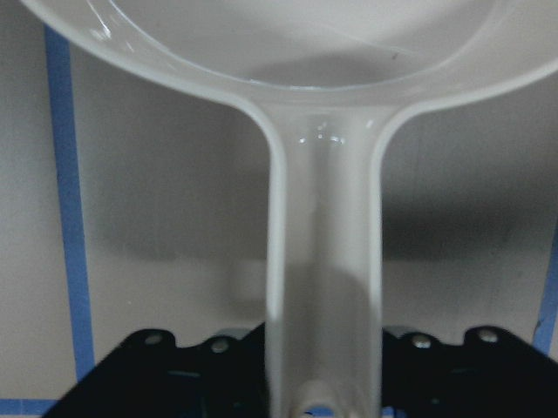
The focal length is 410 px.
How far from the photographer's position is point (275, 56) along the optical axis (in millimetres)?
175

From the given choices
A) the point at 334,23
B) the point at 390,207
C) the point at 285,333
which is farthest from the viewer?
the point at 390,207

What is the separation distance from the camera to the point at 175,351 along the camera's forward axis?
0.11m

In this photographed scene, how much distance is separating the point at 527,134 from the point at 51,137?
21.6 cm

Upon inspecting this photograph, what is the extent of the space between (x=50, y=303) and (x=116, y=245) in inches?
1.75

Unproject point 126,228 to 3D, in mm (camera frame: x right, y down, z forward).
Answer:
(-74, 10, 188)

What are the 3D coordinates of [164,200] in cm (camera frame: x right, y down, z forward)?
(-5.6, -0.3, 18.7)

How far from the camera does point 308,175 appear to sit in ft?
0.46

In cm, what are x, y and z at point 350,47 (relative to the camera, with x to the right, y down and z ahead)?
(2.7, -6.9, 17.5)

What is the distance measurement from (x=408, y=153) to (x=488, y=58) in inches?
1.99

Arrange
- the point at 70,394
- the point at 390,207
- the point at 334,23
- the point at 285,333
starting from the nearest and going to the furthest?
the point at 70,394 → the point at 285,333 → the point at 334,23 → the point at 390,207

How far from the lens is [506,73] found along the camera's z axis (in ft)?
0.56

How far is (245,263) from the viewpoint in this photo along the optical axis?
196 mm

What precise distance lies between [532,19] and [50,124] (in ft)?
0.67

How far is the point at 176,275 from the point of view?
195 mm

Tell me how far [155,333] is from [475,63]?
0.533 ft

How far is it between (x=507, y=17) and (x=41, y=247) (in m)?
0.23

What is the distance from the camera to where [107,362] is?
3.91 inches

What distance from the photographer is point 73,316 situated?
19.7cm

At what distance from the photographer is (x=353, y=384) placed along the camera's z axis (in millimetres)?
124

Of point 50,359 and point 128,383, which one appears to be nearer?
point 128,383

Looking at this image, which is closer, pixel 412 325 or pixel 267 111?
pixel 267 111

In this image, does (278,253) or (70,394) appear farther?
(278,253)
